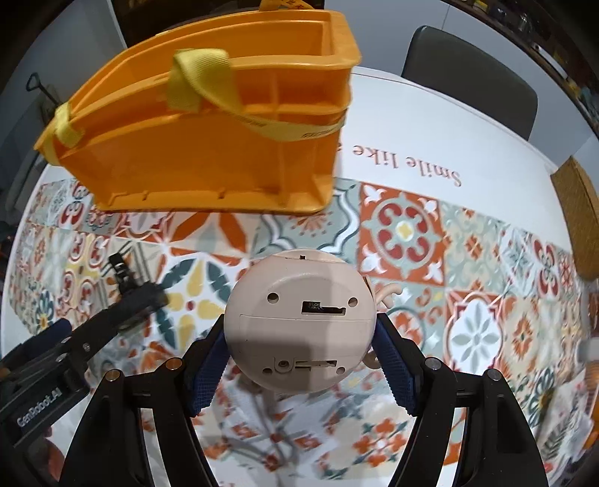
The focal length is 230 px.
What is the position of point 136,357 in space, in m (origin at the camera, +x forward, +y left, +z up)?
(0.165, 0.161, -0.096)

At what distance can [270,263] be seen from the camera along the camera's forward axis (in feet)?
0.31

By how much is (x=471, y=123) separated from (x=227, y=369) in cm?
52.5

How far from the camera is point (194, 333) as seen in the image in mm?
176

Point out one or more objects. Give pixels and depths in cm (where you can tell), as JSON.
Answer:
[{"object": "orange caddy", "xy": [210, 150], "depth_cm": 14.2}, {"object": "woven mat", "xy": [578, 221]}, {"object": "grey chair", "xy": [472, 79]}]

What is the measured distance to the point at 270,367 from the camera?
0.312 feet

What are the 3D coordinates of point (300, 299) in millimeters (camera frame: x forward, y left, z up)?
(92, 1, -17)

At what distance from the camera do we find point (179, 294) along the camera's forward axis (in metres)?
0.19

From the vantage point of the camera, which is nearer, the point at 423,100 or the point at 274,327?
the point at 274,327

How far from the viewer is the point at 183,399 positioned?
2.40 inches

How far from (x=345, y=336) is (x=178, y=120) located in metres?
0.15

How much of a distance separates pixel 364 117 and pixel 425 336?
0.904 ft

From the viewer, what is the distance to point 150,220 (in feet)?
0.69

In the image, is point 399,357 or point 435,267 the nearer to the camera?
point 399,357

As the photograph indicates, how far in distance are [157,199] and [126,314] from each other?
0.391 feet

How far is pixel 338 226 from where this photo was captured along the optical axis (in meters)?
0.21

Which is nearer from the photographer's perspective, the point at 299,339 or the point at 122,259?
the point at 299,339

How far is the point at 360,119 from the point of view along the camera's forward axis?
0.26 metres
